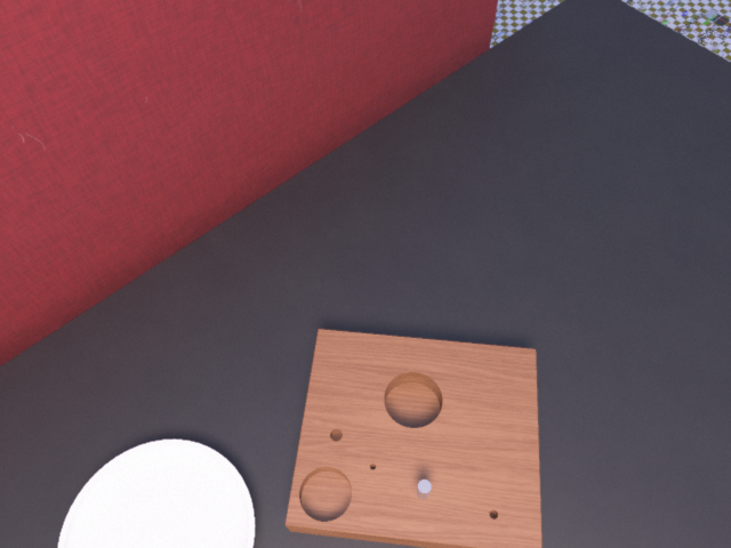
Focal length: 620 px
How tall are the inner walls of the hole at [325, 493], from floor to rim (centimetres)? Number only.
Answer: 1.5
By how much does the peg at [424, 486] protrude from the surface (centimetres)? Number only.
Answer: 2.5
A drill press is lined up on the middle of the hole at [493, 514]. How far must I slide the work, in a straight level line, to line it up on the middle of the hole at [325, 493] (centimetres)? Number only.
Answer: 14.2
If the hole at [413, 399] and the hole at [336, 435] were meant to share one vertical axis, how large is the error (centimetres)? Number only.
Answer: 7.7
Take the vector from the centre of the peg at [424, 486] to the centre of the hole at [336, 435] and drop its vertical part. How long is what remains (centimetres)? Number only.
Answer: 9.0
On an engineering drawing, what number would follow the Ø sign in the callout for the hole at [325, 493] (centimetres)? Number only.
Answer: 4.5
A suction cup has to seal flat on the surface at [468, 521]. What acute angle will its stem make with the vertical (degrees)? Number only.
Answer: 0
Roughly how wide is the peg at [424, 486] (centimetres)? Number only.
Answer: 1.1
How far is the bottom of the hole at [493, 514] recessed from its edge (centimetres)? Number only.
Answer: 1.1
